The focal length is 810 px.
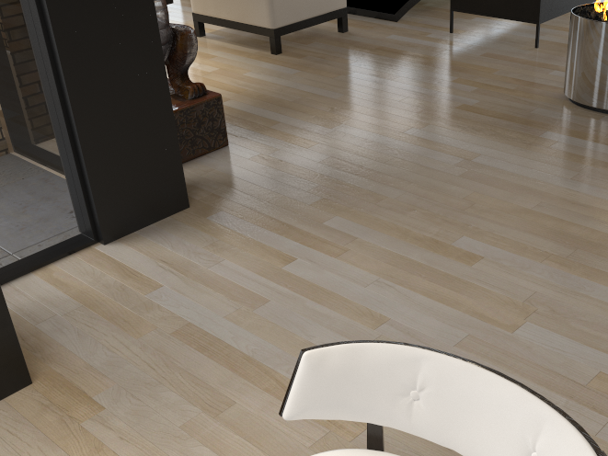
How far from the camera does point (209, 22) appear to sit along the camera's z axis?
679 cm

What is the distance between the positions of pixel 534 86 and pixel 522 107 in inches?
15.5

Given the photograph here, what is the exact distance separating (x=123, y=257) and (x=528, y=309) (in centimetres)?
177

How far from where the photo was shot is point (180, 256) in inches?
143

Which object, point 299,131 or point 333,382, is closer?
point 333,382

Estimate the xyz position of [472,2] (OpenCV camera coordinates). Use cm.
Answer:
(130, -173, 632)

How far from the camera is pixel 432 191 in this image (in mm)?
4019

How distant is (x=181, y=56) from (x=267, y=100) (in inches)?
40.5

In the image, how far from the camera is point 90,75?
138 inches

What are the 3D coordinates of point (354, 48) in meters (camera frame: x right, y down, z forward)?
(0.40, -1.38, 6.38)

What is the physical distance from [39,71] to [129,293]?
978 millimetres

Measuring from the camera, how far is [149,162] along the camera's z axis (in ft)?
12.6

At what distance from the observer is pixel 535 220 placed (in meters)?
3.67

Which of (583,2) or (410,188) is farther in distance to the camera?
(583,2)

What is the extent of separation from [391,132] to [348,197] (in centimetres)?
87

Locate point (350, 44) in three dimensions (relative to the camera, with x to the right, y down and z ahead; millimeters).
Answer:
(373, -1431, 6474)

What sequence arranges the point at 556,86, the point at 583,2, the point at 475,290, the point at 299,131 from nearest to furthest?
the point at 475,290 < the point at 299,131 < the point at 556,86 < the point at 583,2

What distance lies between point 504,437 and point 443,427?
158 millimetres

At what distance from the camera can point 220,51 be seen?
21.4 feet

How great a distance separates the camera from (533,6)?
19.5ft

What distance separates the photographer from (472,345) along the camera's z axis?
287 centimetres

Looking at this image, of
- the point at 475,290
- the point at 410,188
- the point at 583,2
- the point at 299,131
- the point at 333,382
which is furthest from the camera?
the point at 583,2

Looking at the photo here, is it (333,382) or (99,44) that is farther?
(99,44)
